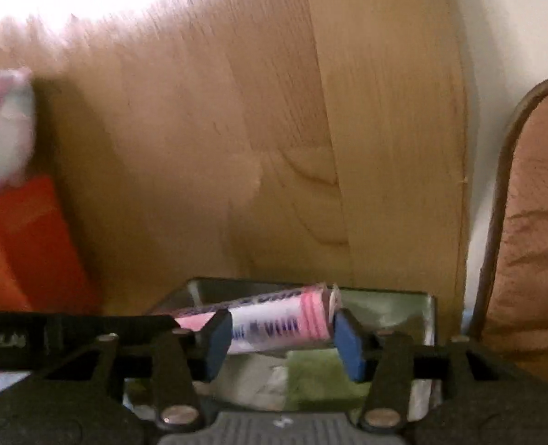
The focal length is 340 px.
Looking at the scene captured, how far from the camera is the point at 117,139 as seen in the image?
30.7 centimetres

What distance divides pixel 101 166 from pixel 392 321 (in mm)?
315

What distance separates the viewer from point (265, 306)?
14.1cm

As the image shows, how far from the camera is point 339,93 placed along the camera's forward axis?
21.0 cm

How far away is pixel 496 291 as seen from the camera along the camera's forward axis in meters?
0.218

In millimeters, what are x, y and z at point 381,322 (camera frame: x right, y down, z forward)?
(76, 70, 226)

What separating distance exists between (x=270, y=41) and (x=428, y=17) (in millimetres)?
105

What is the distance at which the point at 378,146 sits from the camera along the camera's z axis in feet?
0.711

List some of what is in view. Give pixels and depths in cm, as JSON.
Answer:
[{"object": "wooden board", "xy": [244, 125], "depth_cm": 24.8}, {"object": "pink-and-white snack roll", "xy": [275, 324], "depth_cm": 13.7}]

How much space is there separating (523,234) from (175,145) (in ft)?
0.926

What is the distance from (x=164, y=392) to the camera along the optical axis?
0.063m

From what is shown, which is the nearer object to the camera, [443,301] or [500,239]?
[500,239]

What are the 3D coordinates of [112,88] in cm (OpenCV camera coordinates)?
(-15.5, -13.0, 28.6)

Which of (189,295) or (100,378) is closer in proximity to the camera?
(100,378)

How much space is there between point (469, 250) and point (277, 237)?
0.507ft

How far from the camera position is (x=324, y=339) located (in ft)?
0.425

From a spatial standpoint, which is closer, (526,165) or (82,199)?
(526,165)

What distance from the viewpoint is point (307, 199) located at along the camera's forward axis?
25.7 cm
